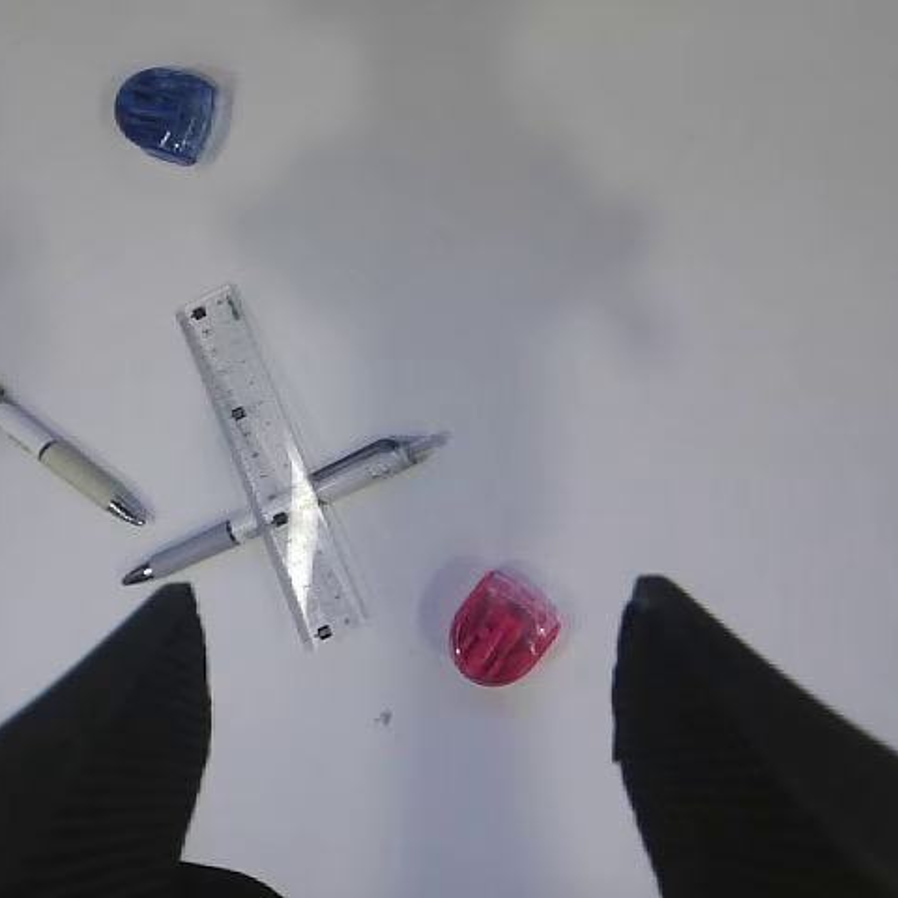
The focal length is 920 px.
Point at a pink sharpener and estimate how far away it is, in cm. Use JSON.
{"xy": [504, 627], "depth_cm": 36.4}
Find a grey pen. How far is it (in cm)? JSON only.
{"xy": [210, 543], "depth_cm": 39.1}
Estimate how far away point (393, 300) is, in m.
0.39
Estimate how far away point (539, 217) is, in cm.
38.3
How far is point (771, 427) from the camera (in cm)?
36.3
